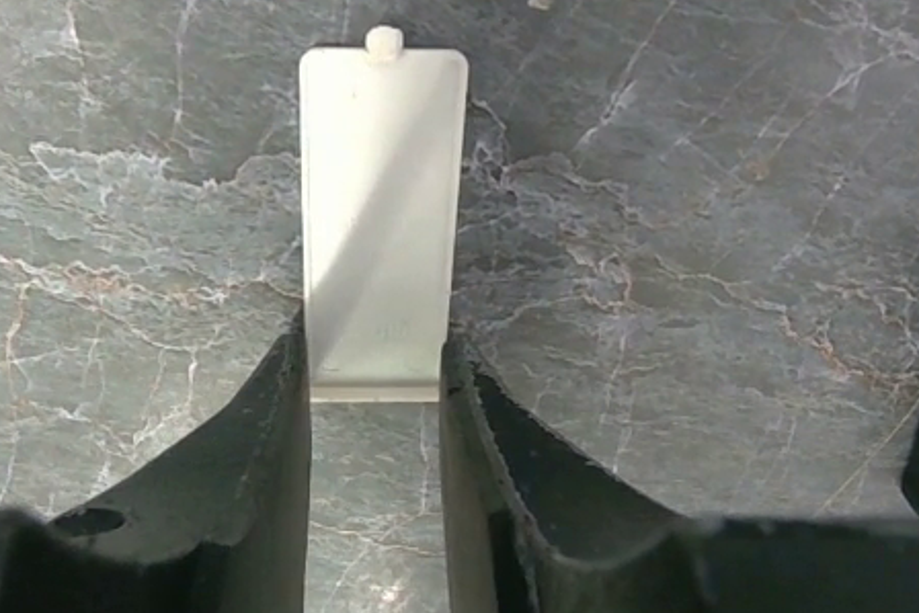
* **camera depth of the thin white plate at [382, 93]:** 13 cm
